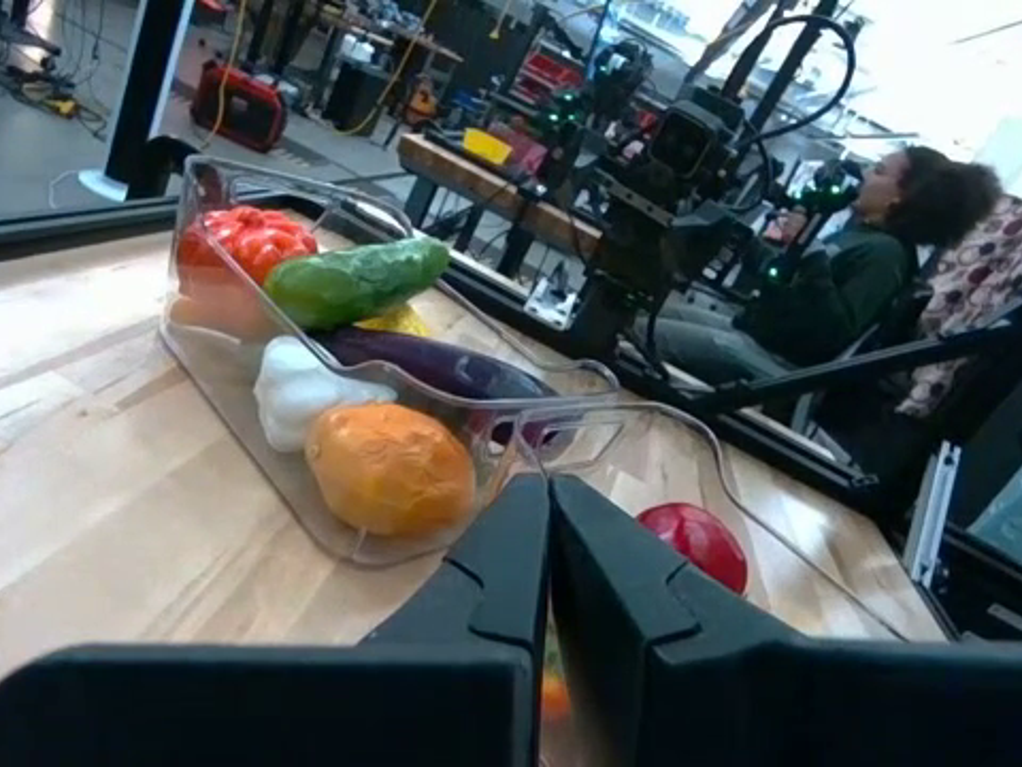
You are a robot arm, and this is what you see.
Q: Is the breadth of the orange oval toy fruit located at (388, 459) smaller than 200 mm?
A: yes
